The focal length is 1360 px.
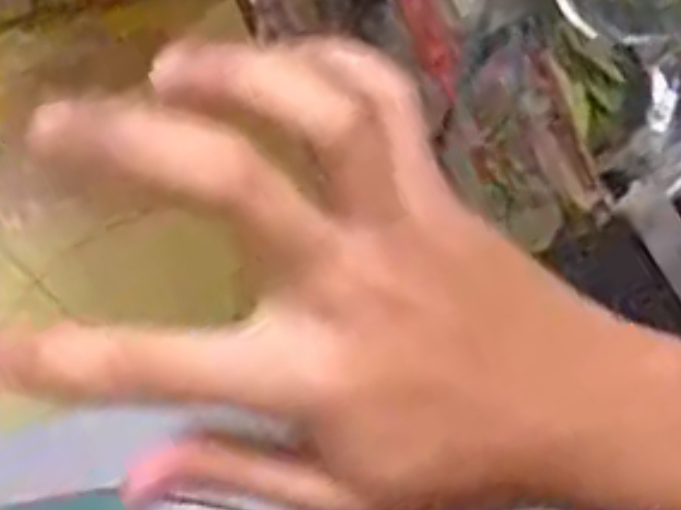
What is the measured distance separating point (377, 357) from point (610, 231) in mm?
614

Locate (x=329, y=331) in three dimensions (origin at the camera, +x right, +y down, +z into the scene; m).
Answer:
(-0.003, 0.019, 0.337)

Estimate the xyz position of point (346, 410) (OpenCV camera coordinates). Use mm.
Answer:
(2, 39, 339)

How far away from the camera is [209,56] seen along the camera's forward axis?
13.42 inches

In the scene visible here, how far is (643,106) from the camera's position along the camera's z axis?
2.736 ft

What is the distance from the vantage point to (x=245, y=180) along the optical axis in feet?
1.081

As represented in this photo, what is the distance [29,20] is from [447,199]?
153.1 centimetres

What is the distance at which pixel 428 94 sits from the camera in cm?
116.6

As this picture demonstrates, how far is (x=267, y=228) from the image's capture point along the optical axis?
333 millimetres

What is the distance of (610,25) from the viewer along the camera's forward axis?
0.803 m

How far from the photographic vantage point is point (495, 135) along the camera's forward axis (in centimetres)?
99.2

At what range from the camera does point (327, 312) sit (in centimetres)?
33.6

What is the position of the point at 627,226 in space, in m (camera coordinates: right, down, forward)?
(0.194, -0.019, 0.914)

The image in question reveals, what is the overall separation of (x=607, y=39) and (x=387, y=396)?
522mm

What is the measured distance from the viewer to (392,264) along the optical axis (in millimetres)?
344
